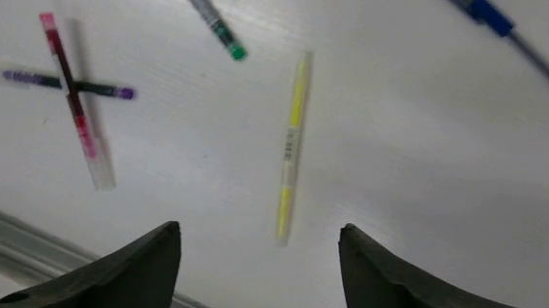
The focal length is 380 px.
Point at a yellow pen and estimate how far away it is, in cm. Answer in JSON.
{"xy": [290, 147], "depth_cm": 28.2}
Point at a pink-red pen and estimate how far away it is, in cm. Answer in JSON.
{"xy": [79, 118], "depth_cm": 30.0}
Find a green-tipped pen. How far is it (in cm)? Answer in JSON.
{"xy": [202, 7], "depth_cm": 26.1}
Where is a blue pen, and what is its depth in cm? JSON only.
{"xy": [482, 7], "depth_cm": 22.9}
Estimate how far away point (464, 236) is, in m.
0.28
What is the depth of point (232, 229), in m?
0.32
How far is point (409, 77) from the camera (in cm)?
25.5
